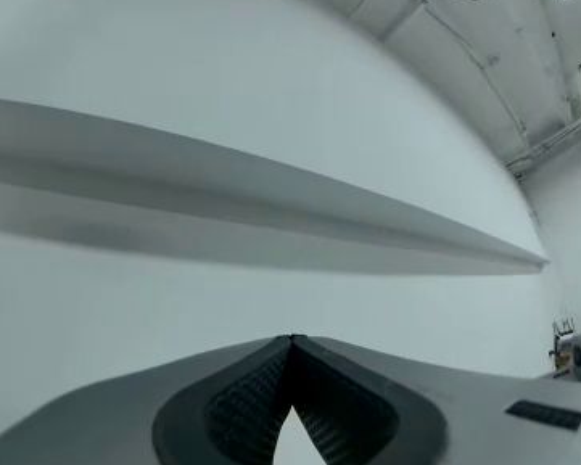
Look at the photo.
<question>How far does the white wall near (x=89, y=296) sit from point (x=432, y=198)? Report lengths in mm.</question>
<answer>853 mm.</answer>
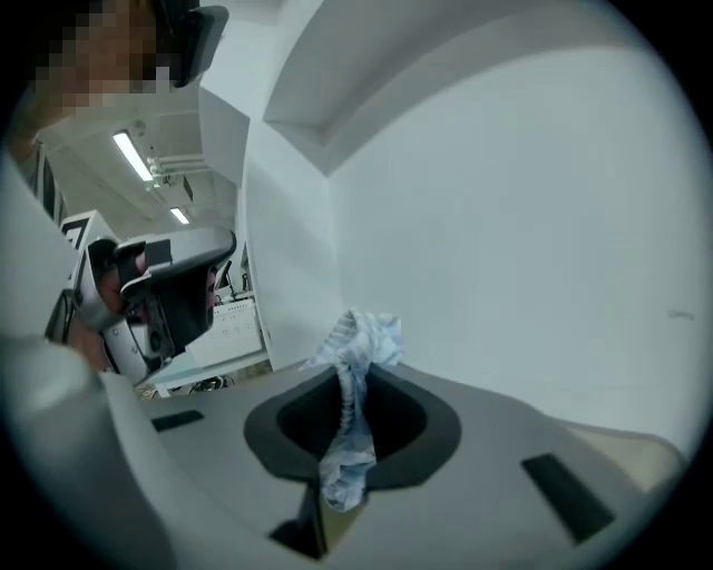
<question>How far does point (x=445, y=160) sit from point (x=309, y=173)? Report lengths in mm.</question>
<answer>312 mm.</answer>
